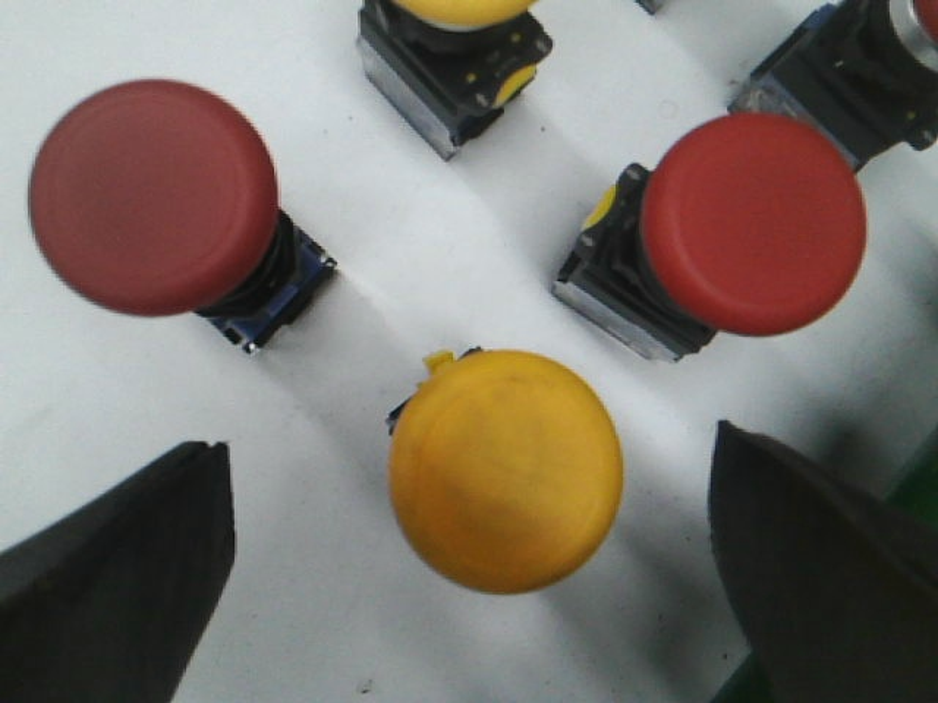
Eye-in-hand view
> Slicing the image top to bottom at a point between the red button @ (154, 183) and the yellow button @ (506, 454), would the red button @ (154, 183) be in the right or left half?
left
> If you scatter-plot the objects' pixel coordinates on matplotlib's default y-up axes without inverting them, which of the yellow button @ (506, 454) or the red button @ (154, 183) is plotted higher?
the yellow button
> Suppose someone exchanges the positions of the yellow button @ (506, 454) and the red button @ (154, 183); where would the red button @ (154, 183) sit relative to the yellow button @ (506, 454) in the photo, right or left?
right
